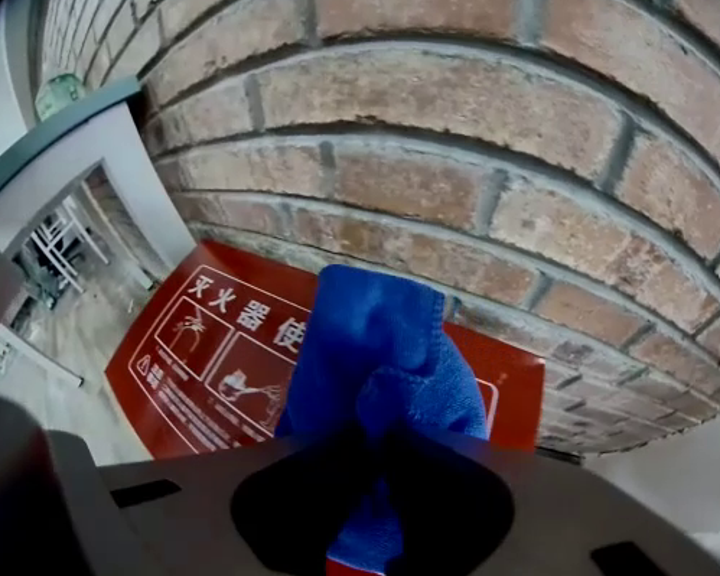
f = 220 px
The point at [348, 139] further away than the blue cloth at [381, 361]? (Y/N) Y.
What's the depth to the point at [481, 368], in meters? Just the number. 0.119
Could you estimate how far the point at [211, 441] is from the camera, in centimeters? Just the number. 10.7
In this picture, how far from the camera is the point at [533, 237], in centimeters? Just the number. 12.4
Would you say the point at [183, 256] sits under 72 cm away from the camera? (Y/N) Y.
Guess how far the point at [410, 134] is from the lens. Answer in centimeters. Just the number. 12.1
